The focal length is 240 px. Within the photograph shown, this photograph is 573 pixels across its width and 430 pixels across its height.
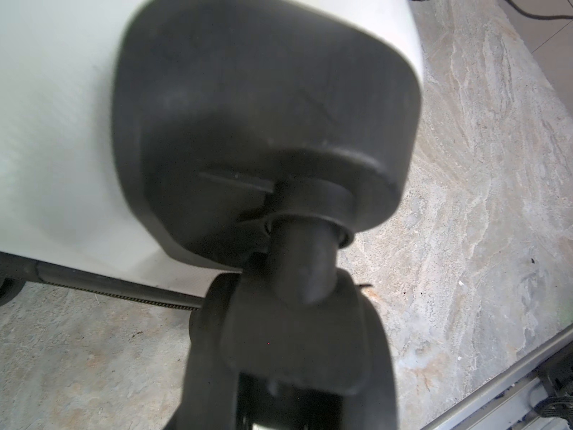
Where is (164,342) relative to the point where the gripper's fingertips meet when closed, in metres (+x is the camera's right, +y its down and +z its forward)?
(-0.108, 0.056, 0.123)

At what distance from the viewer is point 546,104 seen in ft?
1.591

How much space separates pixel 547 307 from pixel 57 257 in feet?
1.712

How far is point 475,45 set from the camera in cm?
48.5

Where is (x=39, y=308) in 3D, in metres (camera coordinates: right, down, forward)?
(-0.219, 0.077, 0.196)

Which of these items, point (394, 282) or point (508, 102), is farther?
point (508, 102)

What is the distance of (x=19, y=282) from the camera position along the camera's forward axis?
0.643 ft

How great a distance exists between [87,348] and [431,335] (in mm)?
359

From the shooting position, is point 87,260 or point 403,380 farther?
point 403,380

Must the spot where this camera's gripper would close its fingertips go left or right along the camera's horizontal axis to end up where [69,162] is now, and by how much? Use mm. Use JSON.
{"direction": "left", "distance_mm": 45}

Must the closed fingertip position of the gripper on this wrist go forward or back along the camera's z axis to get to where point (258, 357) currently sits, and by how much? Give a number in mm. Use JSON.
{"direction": "back", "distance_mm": 46}

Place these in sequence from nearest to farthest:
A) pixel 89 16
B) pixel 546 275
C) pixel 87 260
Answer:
pixel 89 16, pixel 87 260, pixel 546 275

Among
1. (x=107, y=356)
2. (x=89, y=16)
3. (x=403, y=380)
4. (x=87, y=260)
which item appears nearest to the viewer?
(x=89, y=16)

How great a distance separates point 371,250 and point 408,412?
0.535 ft

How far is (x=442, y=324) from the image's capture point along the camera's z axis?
0.297 m

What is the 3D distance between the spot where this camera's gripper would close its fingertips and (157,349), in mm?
176

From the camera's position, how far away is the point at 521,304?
0.338 meters

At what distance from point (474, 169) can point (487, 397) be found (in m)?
0.286

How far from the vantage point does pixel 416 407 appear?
10.25 inches

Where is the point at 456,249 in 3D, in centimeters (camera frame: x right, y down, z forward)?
(22.5, 4.5, 33.5)

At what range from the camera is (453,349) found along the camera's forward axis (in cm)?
29.2

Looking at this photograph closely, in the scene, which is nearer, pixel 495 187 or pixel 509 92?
pixel 495 187

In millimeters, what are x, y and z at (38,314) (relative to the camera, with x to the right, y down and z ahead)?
(-220, 82, 195)

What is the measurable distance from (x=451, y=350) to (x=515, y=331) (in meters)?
0.105

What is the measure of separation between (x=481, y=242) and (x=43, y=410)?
0.511m

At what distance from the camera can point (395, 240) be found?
12.40 inches

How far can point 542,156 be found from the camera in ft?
1.440
